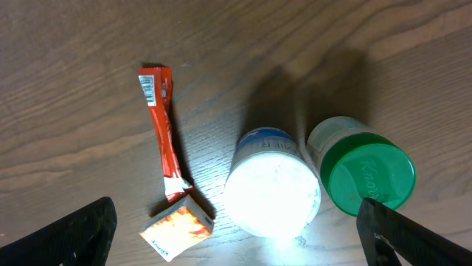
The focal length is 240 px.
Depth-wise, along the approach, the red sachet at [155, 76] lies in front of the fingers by 0.177 m.
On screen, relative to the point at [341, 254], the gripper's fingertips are higher.
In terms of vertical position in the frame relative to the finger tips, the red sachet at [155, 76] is further up.
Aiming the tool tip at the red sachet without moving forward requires 0.083 m left and 0.021 m up.
